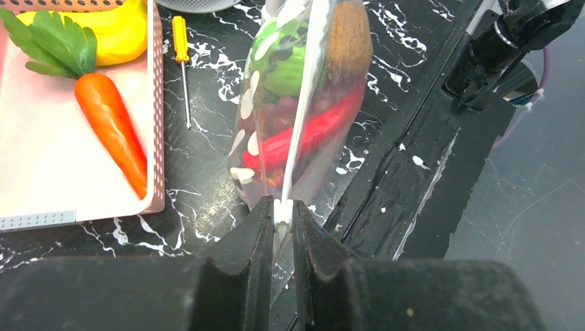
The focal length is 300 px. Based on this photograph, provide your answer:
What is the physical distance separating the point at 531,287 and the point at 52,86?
2.171 feet

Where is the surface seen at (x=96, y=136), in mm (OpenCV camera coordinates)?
(-230, -38, 358)

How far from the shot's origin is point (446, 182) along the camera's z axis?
0.41m

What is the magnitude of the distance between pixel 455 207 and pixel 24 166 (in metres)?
0.53

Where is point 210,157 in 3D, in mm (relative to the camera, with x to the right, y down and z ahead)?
(-97, -14, 374)

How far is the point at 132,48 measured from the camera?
0.36 metres

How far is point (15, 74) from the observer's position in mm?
366

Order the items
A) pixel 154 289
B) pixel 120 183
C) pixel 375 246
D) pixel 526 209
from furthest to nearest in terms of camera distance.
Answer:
pixel 526 209 > pixel 375 246 > pixel 120 183 > pixel 154 289

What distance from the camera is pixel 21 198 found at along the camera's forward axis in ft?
1.07

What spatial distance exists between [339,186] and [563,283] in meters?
0.32

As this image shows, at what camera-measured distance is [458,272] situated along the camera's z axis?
1.26 inches

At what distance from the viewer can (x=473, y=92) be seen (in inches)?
17.53

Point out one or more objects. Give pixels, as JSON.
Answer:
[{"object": "chili", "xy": [310, 134]}, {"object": "zipper", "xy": [298, 117]}]

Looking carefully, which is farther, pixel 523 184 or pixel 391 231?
pixel 523 184

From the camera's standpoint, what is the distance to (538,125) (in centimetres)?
45.8

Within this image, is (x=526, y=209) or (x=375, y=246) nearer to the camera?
(x=375, y=246)

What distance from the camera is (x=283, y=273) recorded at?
34.7 centimetres

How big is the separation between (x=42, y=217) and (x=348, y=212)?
1.035 ft
